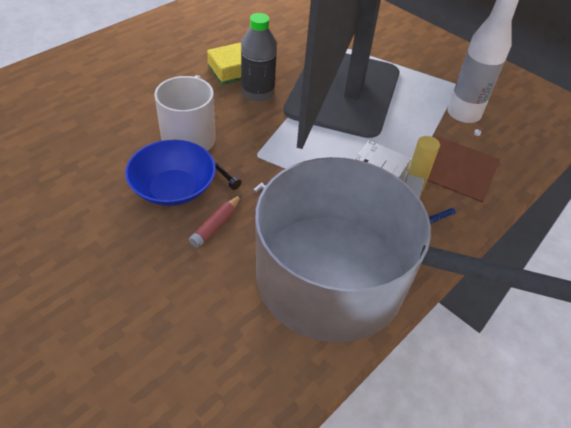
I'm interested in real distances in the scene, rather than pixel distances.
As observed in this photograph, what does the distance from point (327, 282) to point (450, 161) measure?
0.32 meters

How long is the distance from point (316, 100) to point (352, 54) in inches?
9.44

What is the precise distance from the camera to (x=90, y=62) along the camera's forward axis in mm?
978

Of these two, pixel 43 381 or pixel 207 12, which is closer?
pixel 43 381

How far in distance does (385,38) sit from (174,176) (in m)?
0.56

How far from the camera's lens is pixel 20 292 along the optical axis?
2.157 ft

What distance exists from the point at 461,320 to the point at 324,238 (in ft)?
3.74

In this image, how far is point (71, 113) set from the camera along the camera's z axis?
883 mm

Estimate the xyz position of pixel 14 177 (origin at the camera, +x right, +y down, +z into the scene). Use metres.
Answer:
(-0.393, -0.053, 0.782)

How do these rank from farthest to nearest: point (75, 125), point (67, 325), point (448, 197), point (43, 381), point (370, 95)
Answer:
point (370, 95)
point (75, 125)
point (448, 197)
point (67, 325)
point (43, 381)

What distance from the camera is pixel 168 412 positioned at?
573mm

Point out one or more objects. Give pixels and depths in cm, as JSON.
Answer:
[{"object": "bolt", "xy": [233, 181], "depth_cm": 77.7}, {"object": "tile", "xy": [462, 170], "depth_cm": 84.2}, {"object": "monitor", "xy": [322, 62], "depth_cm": 64.3}, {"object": "marker", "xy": [213, 222], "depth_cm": 72.6}]

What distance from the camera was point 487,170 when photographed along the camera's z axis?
84.4 cm

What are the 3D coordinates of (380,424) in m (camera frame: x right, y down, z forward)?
(0.261, 0.578, 1.478)

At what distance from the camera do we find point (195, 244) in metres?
0.71

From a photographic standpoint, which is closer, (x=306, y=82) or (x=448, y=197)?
(x=306, y=82)

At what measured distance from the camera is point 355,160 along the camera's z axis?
0.68 m

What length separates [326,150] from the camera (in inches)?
33.74
